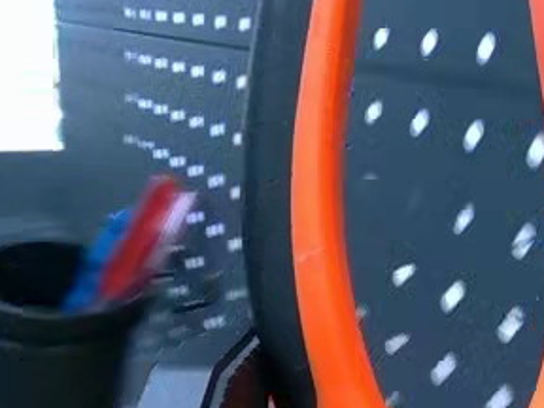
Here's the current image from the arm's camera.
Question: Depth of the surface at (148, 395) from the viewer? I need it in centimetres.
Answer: approx. 7.9 centimetres

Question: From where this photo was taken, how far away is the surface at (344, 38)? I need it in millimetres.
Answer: approx. 93 millimetres

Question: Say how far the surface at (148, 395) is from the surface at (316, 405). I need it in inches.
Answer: approx. 0.7 inches

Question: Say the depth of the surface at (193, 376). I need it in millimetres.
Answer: approx. 80 millimetres

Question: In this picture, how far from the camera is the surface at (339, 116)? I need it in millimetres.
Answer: approx. 92 millimetres

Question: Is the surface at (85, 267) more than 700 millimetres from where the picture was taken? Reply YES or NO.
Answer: NO

